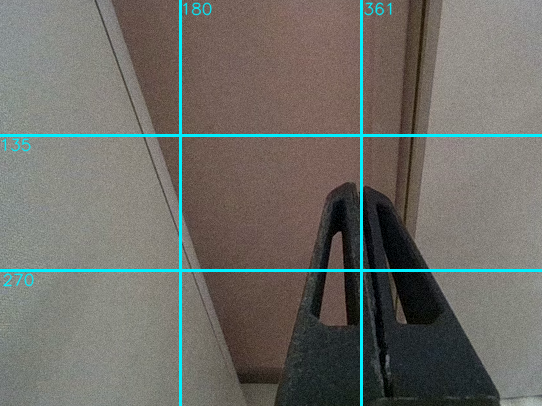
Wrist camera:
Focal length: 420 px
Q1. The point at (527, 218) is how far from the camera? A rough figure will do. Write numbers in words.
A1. Five hundred nineteen millimetres

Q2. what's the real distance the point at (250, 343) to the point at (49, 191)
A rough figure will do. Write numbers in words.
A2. Six hundred fifty-two millimetres

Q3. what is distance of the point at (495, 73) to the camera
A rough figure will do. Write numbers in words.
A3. Four hundred seventeen millimetres

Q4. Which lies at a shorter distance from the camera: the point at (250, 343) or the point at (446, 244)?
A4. The point at (446, 244)

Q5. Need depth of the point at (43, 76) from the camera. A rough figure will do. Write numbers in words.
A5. Three hundred eighty-two millimetres

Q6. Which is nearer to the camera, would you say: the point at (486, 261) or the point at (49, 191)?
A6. The point at (49, 191)

